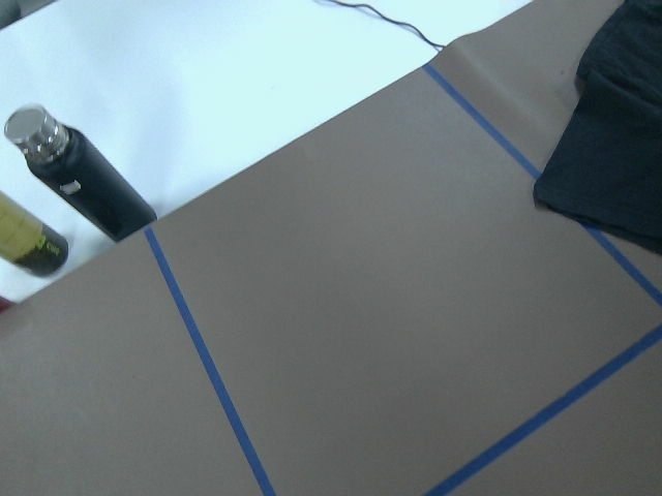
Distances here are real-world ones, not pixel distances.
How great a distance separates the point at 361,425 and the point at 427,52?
591 millimetres

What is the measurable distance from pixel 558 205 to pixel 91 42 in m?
0.862

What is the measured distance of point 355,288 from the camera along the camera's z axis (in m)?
0.503

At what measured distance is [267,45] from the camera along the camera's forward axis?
82.5cm

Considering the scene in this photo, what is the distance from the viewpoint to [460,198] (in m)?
0.530

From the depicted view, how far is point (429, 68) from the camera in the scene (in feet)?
2.013

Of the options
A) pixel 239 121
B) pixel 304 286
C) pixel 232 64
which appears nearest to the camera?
pixel 304 286

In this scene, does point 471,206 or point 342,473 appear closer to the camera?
point 342,473

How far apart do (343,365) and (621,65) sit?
0.475 metres

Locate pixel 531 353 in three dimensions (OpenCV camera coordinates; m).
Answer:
(0.187, 0.097, 0.450)

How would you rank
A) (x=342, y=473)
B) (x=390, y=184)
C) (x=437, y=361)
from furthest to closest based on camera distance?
(x=390, y=184)
(x=437, y=361)
(x=342, y=473)

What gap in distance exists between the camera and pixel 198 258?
547 millimetres

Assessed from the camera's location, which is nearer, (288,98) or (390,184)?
(390,184)

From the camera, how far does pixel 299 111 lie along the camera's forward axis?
75.2 cm

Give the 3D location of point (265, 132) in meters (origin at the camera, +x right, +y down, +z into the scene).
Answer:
(-0.102, -0.182, 0.743)

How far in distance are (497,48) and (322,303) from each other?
0.399 meters

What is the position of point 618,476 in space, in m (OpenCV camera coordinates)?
(0.240, 0.190, 0.401)

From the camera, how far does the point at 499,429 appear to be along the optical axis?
0.428 meters

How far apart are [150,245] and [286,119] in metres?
0.305

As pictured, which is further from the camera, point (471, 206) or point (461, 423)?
point (471, 206)

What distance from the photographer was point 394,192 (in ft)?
1.790

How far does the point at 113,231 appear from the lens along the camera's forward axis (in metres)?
0.640

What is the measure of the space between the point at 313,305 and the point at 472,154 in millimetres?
251
